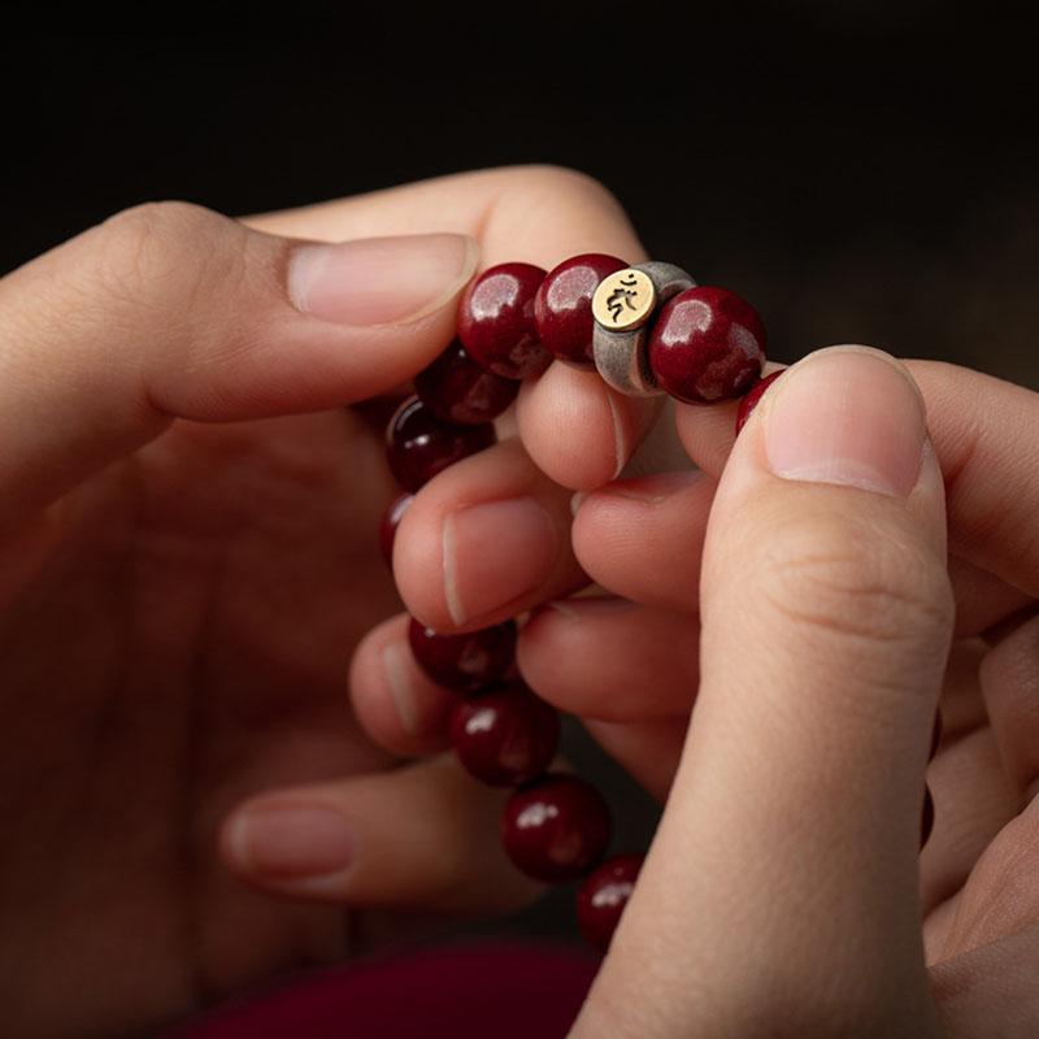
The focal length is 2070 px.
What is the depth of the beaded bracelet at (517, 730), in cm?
19.2
